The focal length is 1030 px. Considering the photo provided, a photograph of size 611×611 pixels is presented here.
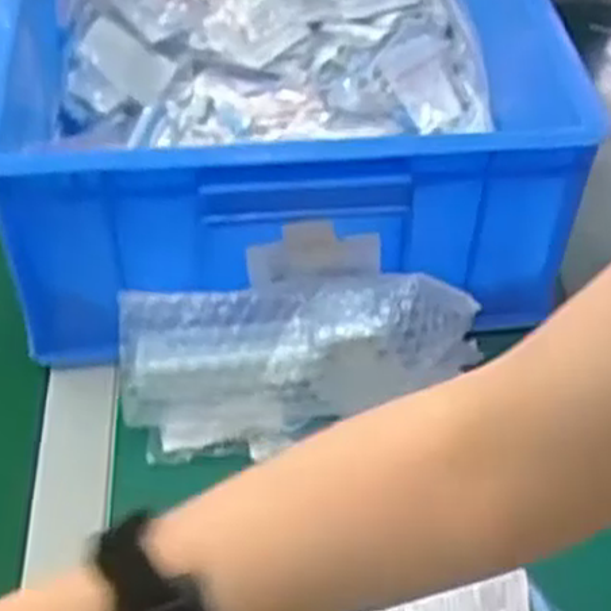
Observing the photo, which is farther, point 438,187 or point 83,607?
point 438,187

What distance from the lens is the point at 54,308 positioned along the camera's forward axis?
0.609 m

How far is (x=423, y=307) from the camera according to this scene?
581 millimetres

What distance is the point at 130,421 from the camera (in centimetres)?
58.8

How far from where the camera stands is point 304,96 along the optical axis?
2.504 feet

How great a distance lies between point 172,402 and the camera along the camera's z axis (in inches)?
23.03

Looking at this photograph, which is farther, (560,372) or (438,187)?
(438,187)

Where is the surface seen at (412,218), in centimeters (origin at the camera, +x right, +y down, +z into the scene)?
(6.1, -4.9, 57.6)

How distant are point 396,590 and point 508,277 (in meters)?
0.310

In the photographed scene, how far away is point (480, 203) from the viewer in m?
0.580

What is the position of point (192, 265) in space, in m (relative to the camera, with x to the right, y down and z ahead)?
(-0.064, -0.023, 0.590)

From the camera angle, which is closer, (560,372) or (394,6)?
(560,372)

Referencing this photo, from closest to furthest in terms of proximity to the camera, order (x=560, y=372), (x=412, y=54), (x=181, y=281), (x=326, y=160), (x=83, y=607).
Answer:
1. (x=560, y=372)
2. (x=83, y=607)
3. (x=326, y=160)
4. (x=181, y=281)
5. (x=412, y=54)

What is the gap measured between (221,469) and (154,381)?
0.062 m

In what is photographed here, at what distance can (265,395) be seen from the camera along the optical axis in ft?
1.906

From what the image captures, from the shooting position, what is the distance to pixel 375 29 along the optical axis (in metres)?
0.776

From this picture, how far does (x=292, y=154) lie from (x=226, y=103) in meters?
0.255

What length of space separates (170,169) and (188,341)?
0.105m

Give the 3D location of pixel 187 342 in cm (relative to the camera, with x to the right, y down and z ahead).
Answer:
(-6.6, 2.1, 58.2)

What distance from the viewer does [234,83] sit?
0.774 metres

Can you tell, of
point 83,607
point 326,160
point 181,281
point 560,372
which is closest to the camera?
point 560,372

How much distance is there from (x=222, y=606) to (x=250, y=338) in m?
0.245

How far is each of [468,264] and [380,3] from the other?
27.5 centimetres
